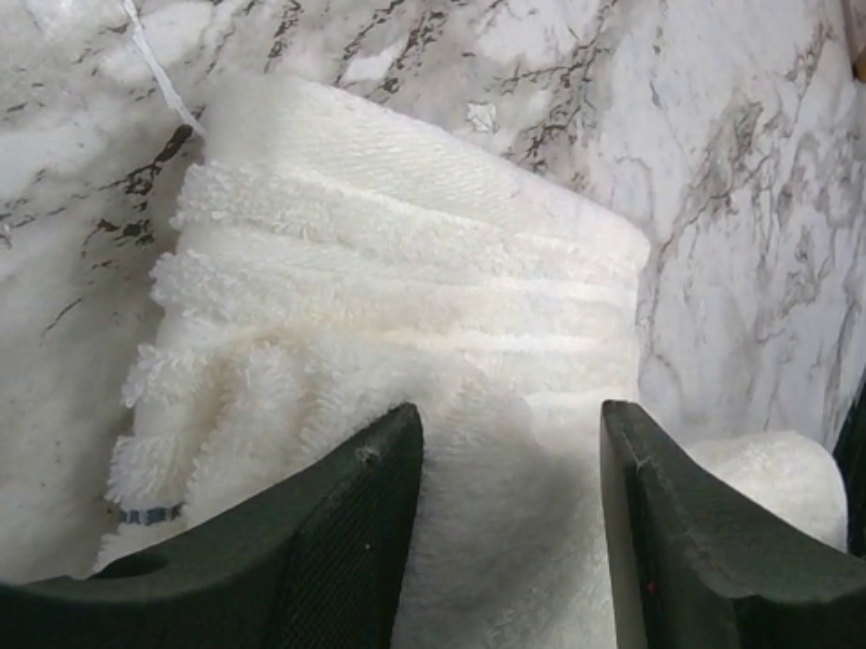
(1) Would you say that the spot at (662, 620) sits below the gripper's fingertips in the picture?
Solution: yes
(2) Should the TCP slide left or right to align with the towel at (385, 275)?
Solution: left
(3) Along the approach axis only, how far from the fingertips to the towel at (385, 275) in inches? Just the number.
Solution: 0.9
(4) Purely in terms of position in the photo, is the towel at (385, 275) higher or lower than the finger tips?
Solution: higher
